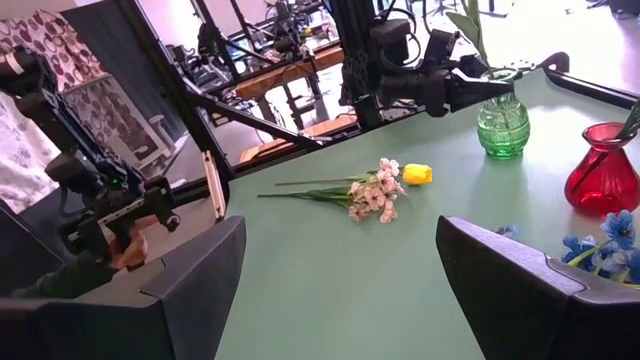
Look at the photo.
Please say whether the pink-white spray near (378,190) lies to the right of the robot's hand. Yes or no?
Yes
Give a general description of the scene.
Artificial-looking flowers lie on a pale green tabletop, with a green vase and a red vase toward the right. Black robot arms reach in from the left and the top, and dark gripper jaws frame the bottom of the view. Behind the table is a cluttered workspace with black frames, more equipment and patterned curtains.
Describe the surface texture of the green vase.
The green glass has a raised, bumpy pattern over its body.
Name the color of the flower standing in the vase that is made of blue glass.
No vase is blue; one is green and the other red.
How far past the fingertips, in the pointing direction, is the pink-white spray near (378,190)? (Unit: centimetres) Spell it out.
Thirty-eight centimetres
